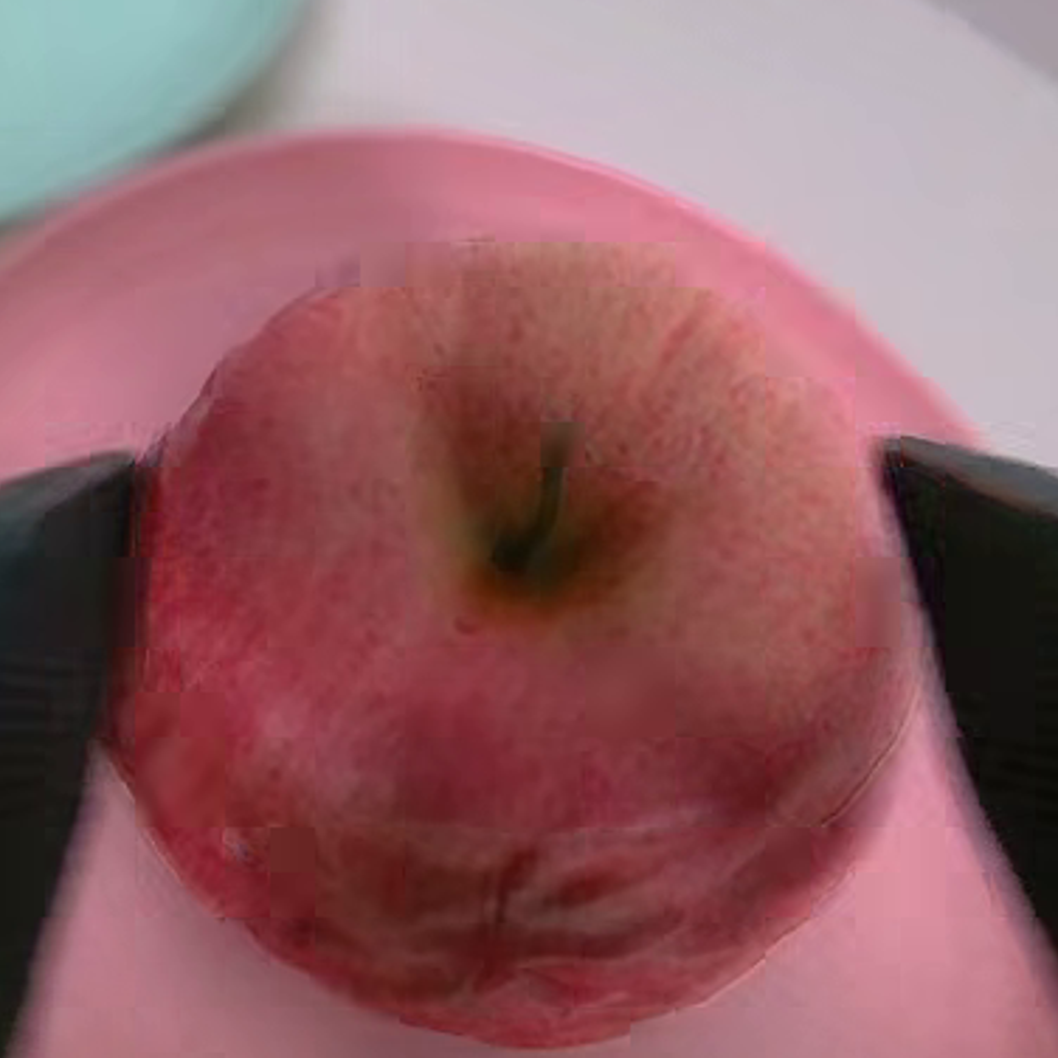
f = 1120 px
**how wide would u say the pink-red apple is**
It's about 6.4 centimeters across.

